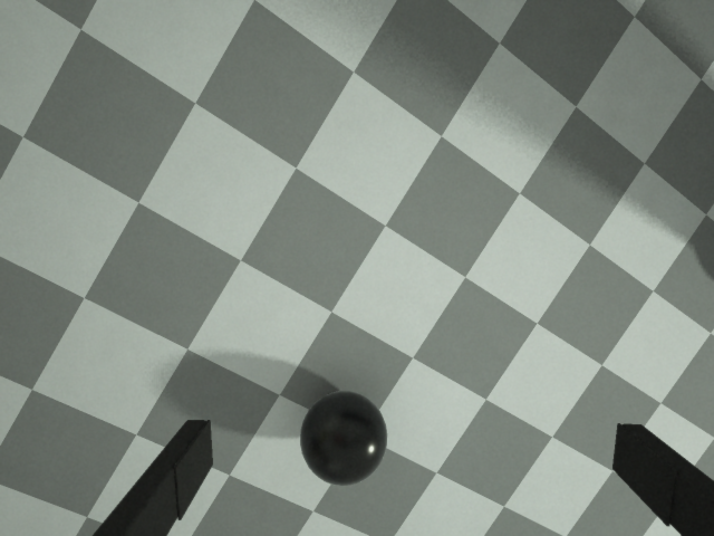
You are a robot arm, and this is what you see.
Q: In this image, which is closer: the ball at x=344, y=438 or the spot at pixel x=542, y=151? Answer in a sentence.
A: For the ball at x=344, y=438 versus the spot at pixel x=542, y=151, closer to the camera is the ball at x=344, y=438.
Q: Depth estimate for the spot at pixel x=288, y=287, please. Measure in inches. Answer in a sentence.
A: The distance from the camera to the spot at pixel x=288, y=287 is 7.7 inches.
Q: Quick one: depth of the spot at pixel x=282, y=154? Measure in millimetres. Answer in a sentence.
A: Seen from the camera, the spot at pixel x=282, y=154 lies at a depth of 185 millimetres.
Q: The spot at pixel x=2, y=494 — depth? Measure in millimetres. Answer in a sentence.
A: The spot at pixel x=2, y=494 has a depth from the camera of 194 millimetres.
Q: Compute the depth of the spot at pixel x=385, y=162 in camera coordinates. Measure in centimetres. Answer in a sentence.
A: The z-distance from the camera to the spot at pixel x=385, y=162 is 19.3 centimetres.
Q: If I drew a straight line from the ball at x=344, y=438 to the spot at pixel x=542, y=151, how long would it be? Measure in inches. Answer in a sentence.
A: The segment joining the ball at x=344, y=438 and the spot at pixel x=542, y=151 has a length of 6.8 inches.
